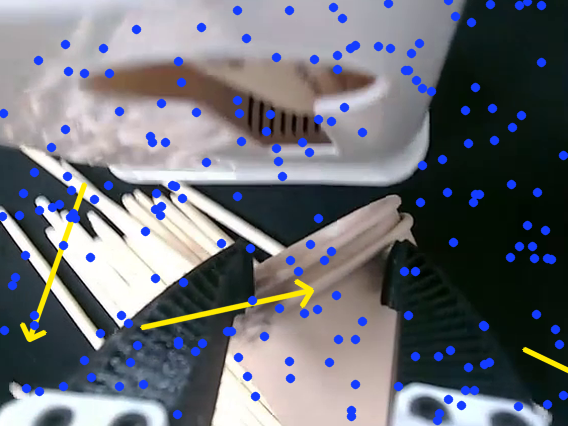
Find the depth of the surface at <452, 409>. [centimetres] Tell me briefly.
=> Roughly 7.7 cm.
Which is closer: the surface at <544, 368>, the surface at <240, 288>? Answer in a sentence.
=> The nearer one is the surface at <240, 288>.
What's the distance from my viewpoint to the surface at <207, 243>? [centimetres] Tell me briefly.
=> Estimated at 21.0 cm.
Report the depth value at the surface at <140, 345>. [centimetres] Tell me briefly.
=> Estimated at 9.5 cm.
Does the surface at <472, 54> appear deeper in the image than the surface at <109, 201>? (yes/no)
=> no
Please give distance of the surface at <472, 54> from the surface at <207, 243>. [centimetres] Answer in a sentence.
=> The distance is about 14.0 cm.
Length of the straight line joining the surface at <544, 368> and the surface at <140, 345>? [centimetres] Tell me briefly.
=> 15.6 cm or so.
